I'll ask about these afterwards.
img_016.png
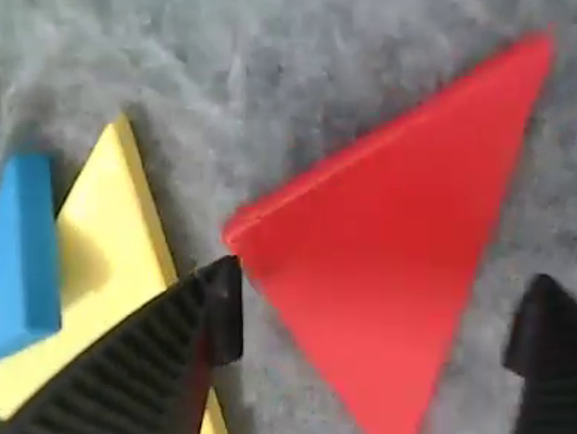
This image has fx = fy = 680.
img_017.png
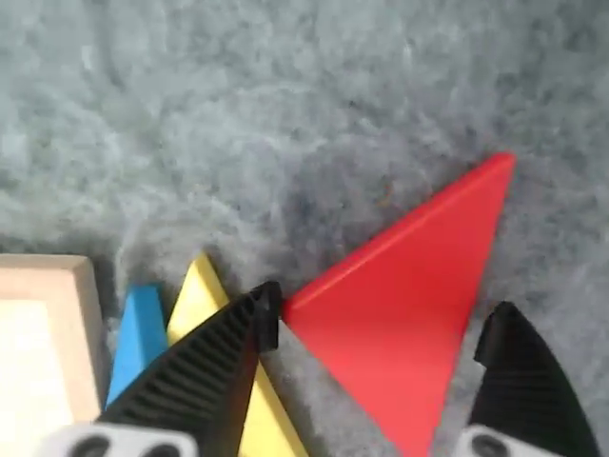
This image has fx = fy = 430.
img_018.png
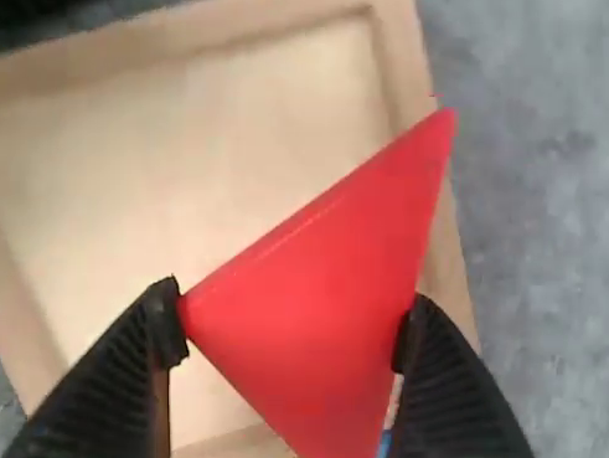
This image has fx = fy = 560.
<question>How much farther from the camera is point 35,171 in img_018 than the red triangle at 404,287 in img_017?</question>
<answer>1.1 in.</answer>
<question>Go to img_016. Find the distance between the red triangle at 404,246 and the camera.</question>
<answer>5.1 in.</answer>
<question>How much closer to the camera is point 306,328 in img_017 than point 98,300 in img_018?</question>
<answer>1.5 in.</answer>
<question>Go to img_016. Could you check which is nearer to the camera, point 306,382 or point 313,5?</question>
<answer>Point 313,5.</answer>
